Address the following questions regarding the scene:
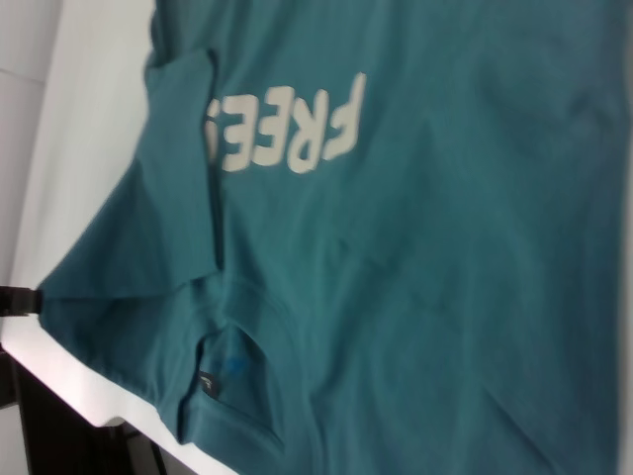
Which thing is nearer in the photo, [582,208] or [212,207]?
[582,208]

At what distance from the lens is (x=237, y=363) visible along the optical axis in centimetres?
36.6

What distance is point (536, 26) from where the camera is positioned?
0.835 ft

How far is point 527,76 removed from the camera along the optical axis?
0.252 m

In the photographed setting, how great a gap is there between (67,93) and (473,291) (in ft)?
2.345

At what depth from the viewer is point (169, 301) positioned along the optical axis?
46.5 cm

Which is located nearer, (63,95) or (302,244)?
(302,244)

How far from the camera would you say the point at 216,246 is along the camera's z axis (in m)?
0.426

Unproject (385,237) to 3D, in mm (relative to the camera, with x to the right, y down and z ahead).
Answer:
(31, -1, 297)

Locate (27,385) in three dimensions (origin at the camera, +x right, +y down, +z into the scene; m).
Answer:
(-0.374, 0.184, 0.768)

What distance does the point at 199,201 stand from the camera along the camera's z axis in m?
0.448

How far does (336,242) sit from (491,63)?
11.8cm

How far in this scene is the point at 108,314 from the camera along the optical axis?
1.690 ft

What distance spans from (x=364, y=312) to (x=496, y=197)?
89 millimetres

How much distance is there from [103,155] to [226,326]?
1.188 ft

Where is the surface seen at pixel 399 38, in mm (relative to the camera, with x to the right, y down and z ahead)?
(41, -106, 317)

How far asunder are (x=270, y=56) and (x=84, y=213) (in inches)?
14.57

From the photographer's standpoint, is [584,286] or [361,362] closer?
[584,286]

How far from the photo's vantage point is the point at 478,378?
25.0 centimetres

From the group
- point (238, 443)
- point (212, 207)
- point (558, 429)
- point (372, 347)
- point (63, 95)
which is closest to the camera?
point (558, 429)

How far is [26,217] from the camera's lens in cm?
87.7

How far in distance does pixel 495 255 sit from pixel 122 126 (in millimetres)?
495

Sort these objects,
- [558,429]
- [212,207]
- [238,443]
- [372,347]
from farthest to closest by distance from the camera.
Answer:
[212,207]
[238,443]
[372,347]
[558,429]
